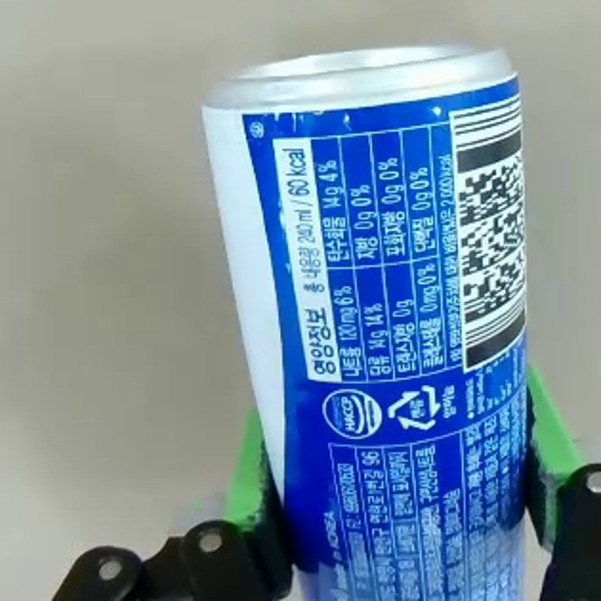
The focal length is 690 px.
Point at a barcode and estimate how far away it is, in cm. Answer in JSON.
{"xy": [483, 132], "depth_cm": 10.1}
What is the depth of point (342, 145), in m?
0.096
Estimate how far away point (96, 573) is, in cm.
9.8
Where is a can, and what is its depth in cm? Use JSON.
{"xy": [369, 166], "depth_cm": 9.7}
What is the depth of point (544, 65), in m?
0.186
